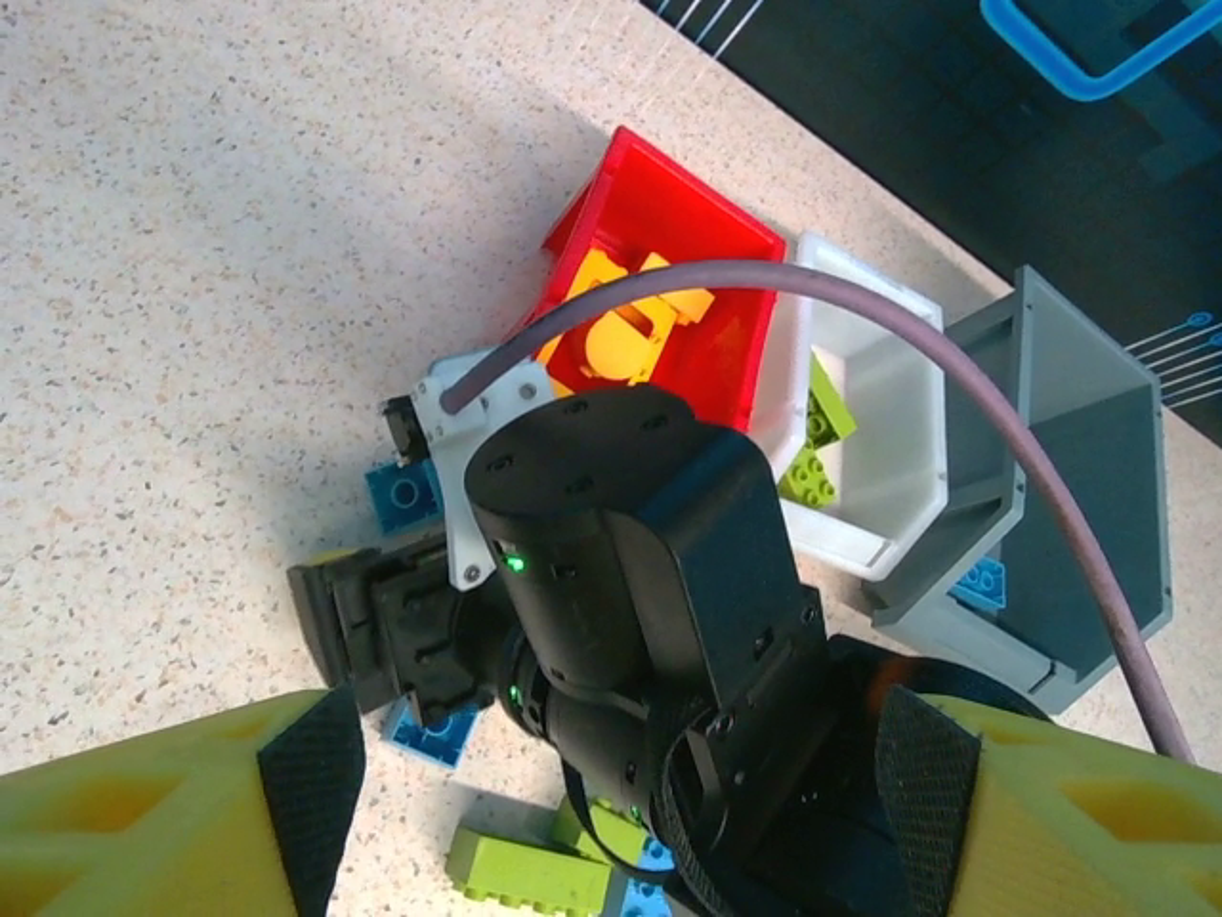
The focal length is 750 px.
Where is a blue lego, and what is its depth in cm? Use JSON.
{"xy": [405, 491], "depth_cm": 34.6}
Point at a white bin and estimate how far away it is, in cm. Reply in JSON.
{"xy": [888, 469], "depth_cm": 47.4}
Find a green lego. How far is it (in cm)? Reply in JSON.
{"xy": [516, 874], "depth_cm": 30.6}
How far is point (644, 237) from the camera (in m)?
0.452
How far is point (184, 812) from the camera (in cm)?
6.1
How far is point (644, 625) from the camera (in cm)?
16.5
